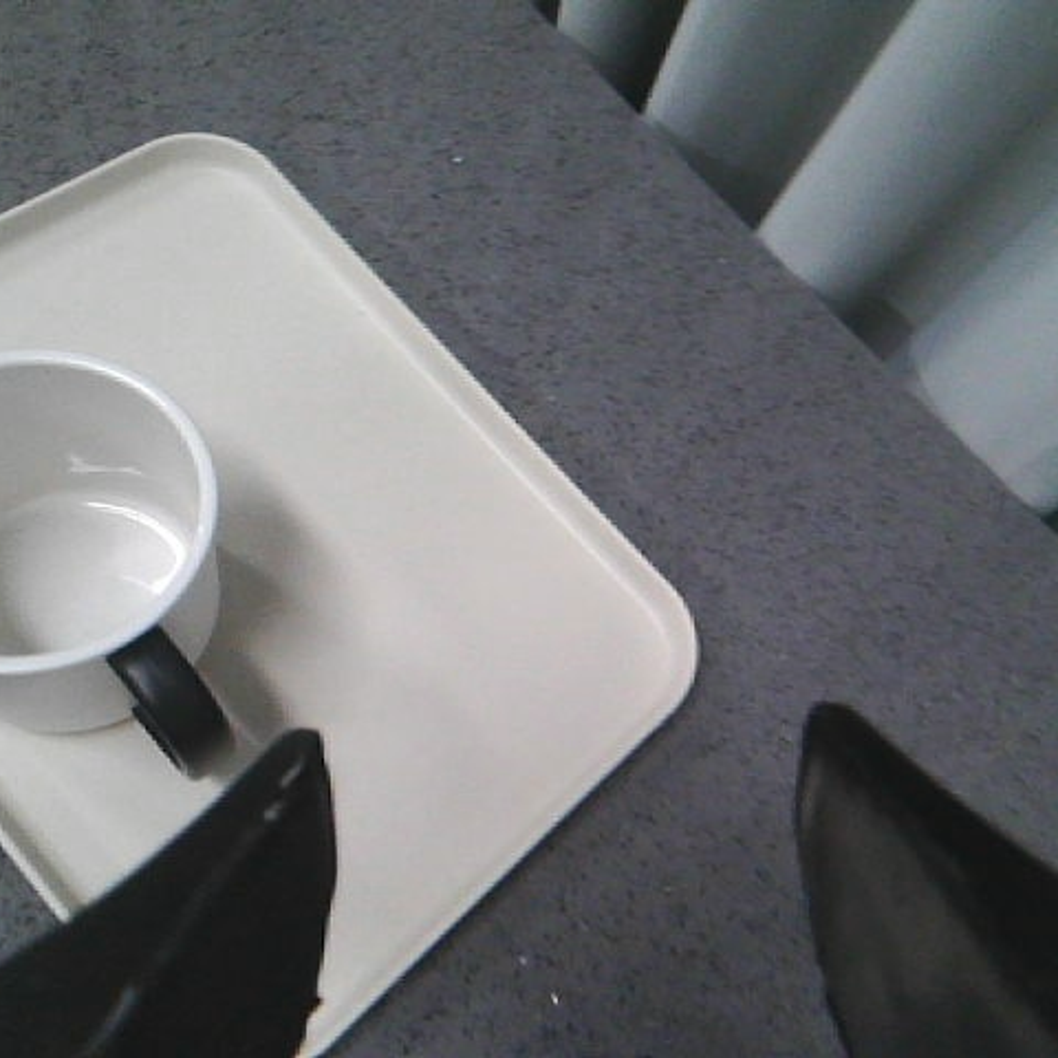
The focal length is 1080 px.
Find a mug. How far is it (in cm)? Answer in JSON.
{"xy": [38, 486], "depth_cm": 35.3}
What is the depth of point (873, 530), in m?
0.450
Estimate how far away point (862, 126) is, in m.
0.419
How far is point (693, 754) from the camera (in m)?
0.390
